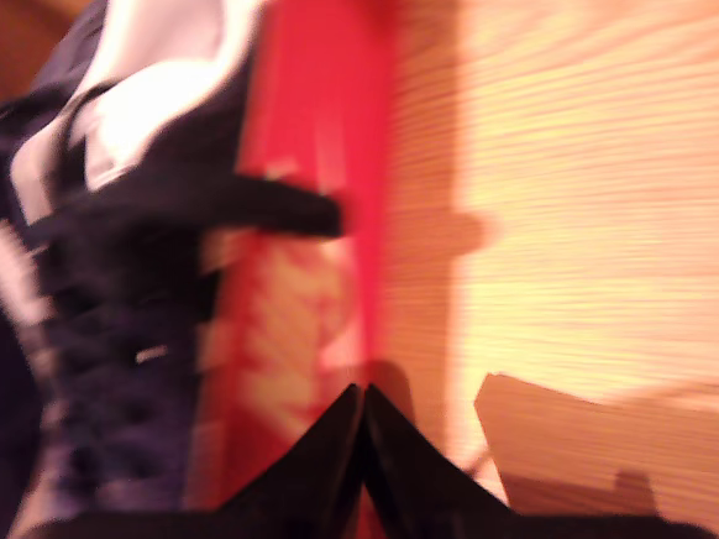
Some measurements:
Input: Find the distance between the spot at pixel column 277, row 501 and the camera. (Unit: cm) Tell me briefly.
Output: The spot at pixel column 277, row 501 lies at roughly 8.1 cm from the camera.
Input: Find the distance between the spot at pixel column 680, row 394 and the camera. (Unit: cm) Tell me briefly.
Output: The spot at pixel column 680, row 394 lies at roughly 15.2 cm from the camera.
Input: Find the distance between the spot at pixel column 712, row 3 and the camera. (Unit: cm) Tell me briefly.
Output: The spot at pixel column 712, row 3 lies at roughly 18.4 cm from the camera.
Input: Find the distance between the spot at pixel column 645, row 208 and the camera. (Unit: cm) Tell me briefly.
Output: The spot at pixel column 645, row 208 lies at roughly 17.3 cm from the camera.
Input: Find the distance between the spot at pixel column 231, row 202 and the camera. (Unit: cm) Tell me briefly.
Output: The spot at pixel column 231, row 202 lies at roughly 13.0 cm from the camera.
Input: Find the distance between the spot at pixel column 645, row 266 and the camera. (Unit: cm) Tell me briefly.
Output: The spot at pixel column 645, row 266 lies at roughly 16.7 cm from the camera.
